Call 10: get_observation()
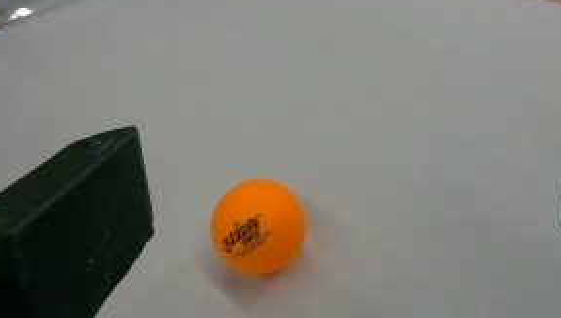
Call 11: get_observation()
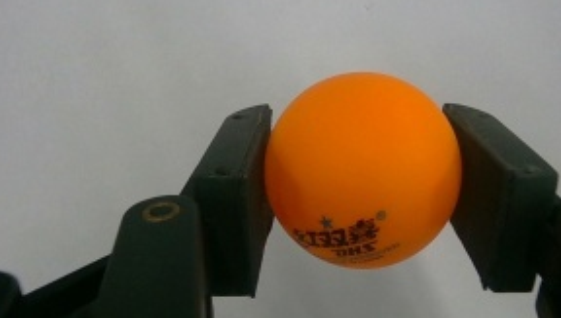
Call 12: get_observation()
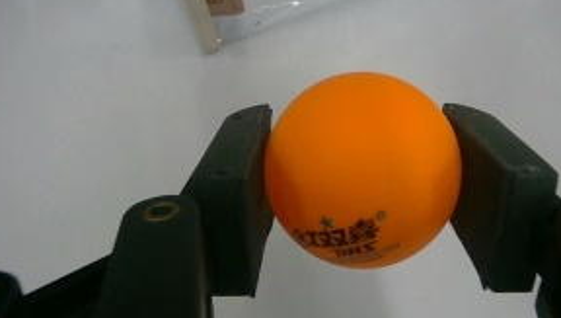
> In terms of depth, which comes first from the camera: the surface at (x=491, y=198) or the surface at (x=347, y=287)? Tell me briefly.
The nearer one is the surface at (x=491, y=198).
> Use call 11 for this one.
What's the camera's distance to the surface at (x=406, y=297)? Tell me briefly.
About 0.165 m from the camera.
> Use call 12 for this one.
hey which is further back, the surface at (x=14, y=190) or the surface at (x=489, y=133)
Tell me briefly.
The surface at (x=14, y=190) is the more distant one.
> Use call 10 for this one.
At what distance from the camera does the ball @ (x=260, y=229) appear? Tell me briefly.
About 0.165 m from the camera.
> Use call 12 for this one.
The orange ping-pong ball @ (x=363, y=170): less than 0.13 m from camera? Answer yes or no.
Yes.
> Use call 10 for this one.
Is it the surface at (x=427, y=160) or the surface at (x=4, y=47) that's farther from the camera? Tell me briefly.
That's the surface at (x=4, y=47).
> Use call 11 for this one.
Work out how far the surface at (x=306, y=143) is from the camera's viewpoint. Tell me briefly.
I'd say 0.087 m.
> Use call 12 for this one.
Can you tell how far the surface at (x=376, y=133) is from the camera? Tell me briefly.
It's roughly 0.083 m from the lens.
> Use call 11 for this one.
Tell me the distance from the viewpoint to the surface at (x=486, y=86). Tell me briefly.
Roughly 0.167 m.
